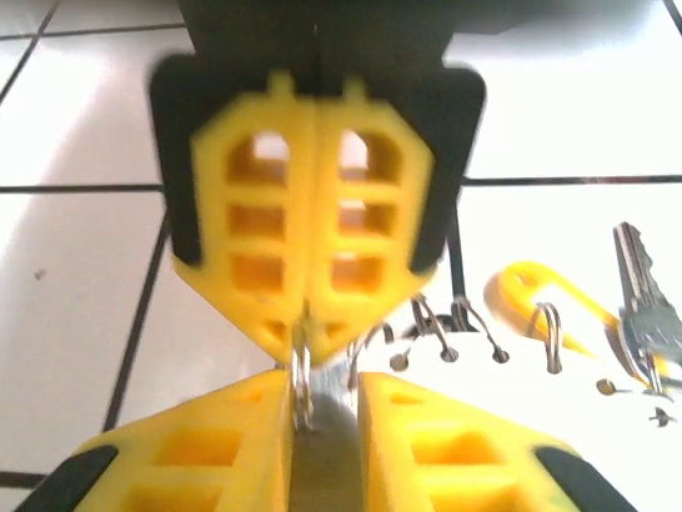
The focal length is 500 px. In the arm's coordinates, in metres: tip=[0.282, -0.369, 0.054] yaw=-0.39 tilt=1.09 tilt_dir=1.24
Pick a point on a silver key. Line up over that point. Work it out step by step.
Silver key: at (660, 326)
Spot straight below the gripper: (347, 444)
Error right in the picture ≈ 0.088 m
Error up in the picture ≈ 0.028 m
Picture right, in the arm's axes = (cos(yaw), sin(yaw)) = (cos(-0.39), sin(-0.39)) = (0.925, -0.380)
Picture up, in the arm's axes = (-sin(yaw), cos(yaw)) = (0.380, 0.925)
Move = error right × picture right + error up × picture up = 0.088 × (0.925, -0.380) + 0.028 × (0.380, 0.925) = (0.092, -0.008) m
Target = tip + move = (0.282, -0.369) + (0.092, -0.008) = (0.374, -0.377) m
Length of the move = √(0.092² + (-0.008)²) = 0.092 m
Lined up already (within 0.02 m)? 0.092 ≥ 0.02, so no
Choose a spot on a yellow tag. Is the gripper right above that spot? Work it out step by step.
Yellow tag: at (541, 289)
Spot straight below the gripper: (347, 444)
Error right in the picture ≈ 0.059 m
Error up in the picture ≈ 0.040 m
Picture right, in the arm's axes = (cos(yaw), sin(yaw)) = (cos(-0.39), sin(-0.39)) = (0.925, -0.380)
Picture up, in the arm's axes = (-sin(yaw), cos(yaw)) = (0.380, 0.925)
Move = error right × picture right + error up × picture up = 0.059 × (0.925, -0.380) + 0.040 × (0.380, 0.925) = (0.070, 0.015) m
Target = tip + move = (0.282, -0.369) + (0.070, 0.015) = (0.352, -0.354) m
Length of the move = √(0.070² + 0.015²) = 0.072 m
Lined up (within 0.02 m)? 0.072 ≥ 0.02, so no
